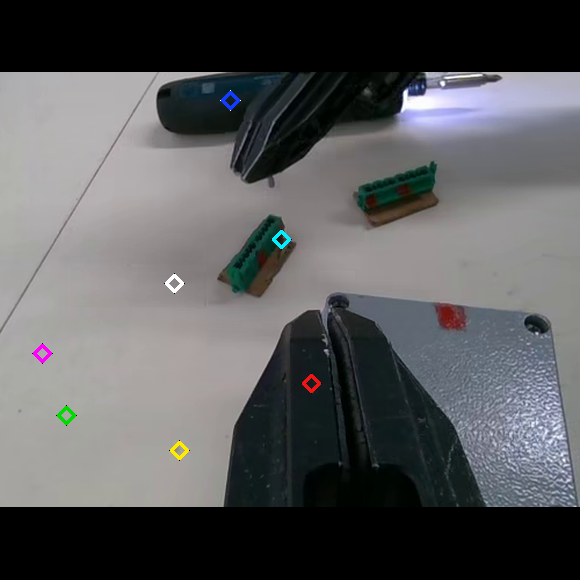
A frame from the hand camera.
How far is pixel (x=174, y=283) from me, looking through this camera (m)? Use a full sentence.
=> From where the picture was taken, pixel (x=174, y=283) is about 0.251 metres away.
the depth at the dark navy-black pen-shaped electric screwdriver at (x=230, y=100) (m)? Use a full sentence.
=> The dark navy-black pen-shaped electric screwdriver at (x=230, y=100) appears at a camera distance of 0.320 metres.
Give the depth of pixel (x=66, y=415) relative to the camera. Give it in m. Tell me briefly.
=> Pixel (x=66, y=415) is at a depth of 0.211 metres.
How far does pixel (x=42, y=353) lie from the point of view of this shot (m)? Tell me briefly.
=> The image puts pixel (x=42, y=353) at a depth of 0.236 metres.
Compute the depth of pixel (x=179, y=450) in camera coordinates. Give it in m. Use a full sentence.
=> Relative to the camera, pixel (x=179, y=450) sits at a depth of 0.194 metres.
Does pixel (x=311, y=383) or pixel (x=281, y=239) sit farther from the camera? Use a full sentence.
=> Of pixel (x=311, y=383) and pixel (x=281, y=239), the more distant from the viewpoint is pixel (x=281, y=239).
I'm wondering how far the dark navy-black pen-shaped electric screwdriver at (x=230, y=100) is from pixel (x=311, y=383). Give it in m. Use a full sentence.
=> As the crow flies, pixel (x=311, y=383) to the dark navy-black pen-shaped electric screwdriver at (x=230, y=100) is 0.295 metres.
